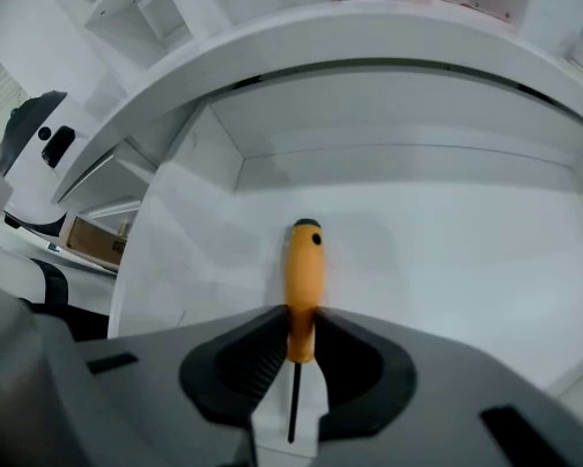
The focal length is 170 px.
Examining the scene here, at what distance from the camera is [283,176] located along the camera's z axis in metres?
0.18

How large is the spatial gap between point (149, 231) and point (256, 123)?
0.455 feet

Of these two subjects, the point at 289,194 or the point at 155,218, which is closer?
the point at 155,218

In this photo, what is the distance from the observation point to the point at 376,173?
0.504 feet

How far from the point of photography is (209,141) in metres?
0.15

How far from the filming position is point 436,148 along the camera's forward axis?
0.465 feet

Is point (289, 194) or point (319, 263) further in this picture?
point (289, 194)

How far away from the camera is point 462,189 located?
4.81 inches

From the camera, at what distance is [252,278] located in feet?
0.51

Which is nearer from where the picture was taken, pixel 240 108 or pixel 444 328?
pixel 444 328

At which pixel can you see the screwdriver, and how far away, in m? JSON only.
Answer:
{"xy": [303, 264], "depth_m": 0.121}

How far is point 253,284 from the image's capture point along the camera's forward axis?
0.15m

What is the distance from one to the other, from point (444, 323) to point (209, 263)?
207 millimetres

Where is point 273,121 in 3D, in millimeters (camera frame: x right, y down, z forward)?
(-19, -111, 156)

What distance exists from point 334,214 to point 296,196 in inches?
1.69

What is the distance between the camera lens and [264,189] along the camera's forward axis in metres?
0.18

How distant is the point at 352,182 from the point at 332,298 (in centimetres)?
10.7

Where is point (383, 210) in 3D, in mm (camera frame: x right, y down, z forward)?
(81, -20, 141)
